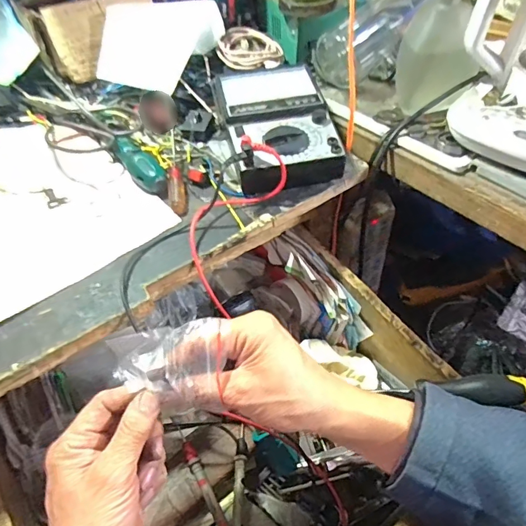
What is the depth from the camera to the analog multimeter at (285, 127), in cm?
48.1
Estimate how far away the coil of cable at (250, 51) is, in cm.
60.0
